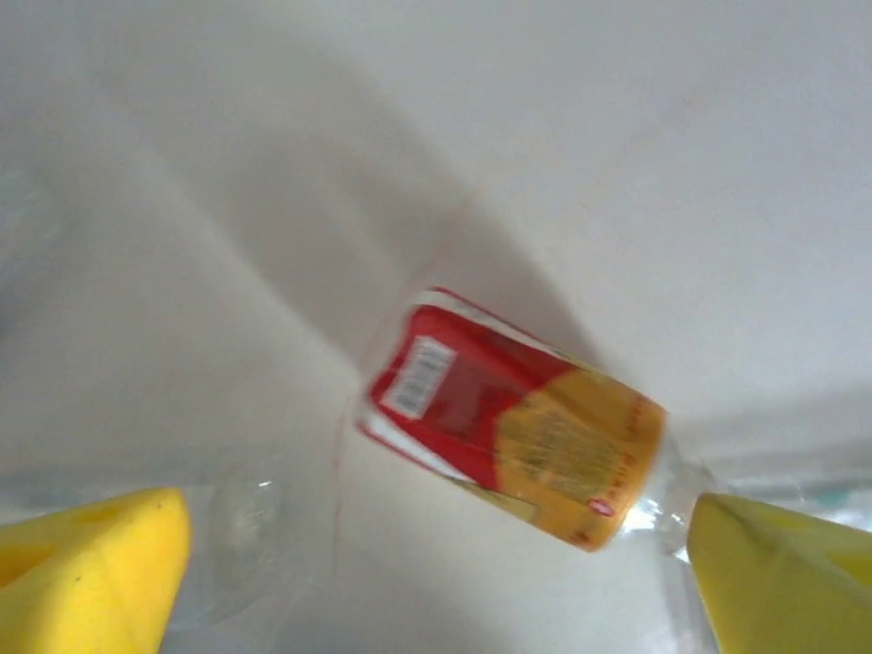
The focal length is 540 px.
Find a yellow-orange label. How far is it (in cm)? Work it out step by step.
Location: (577, 446)
Edge pixels: (535, 523), (608, 377)
Span in pixels = sqrt((608 - 535)**2 + (523 - 377)**2) = 163 px
Actual span ~ 5.3 cm
Depth = focal length * actual span / span in pixels = 540 * 5.3 / 163 = 17.6 cm
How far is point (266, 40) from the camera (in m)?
0.264
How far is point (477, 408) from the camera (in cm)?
16.7
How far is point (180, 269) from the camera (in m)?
0.251
